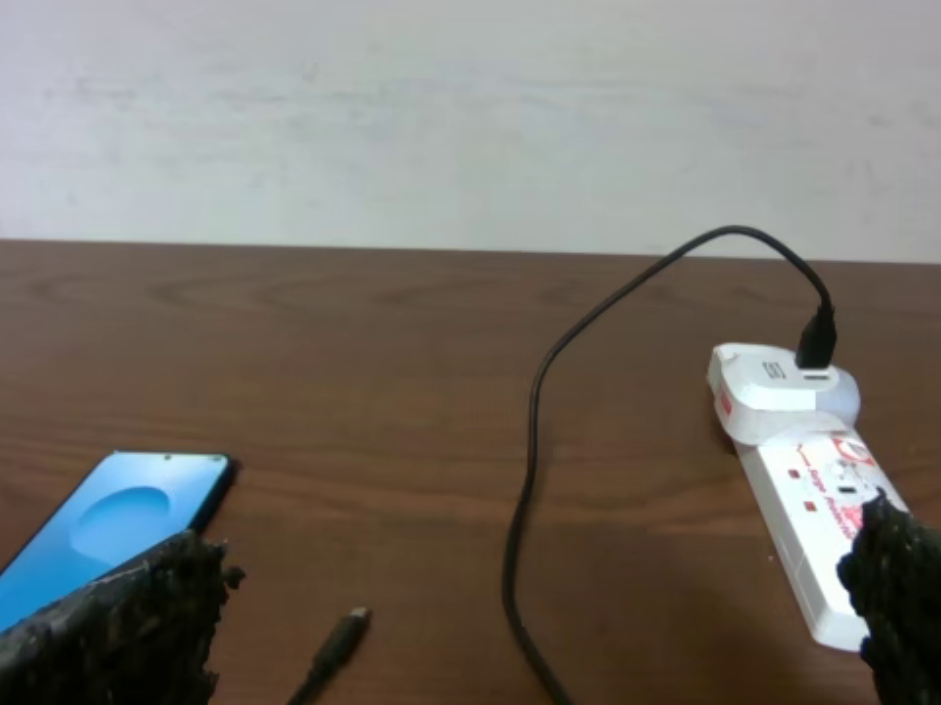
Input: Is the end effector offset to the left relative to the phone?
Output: no
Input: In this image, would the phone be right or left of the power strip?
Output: left
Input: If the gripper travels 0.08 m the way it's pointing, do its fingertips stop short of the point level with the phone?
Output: yes
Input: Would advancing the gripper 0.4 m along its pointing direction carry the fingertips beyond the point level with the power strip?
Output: yes
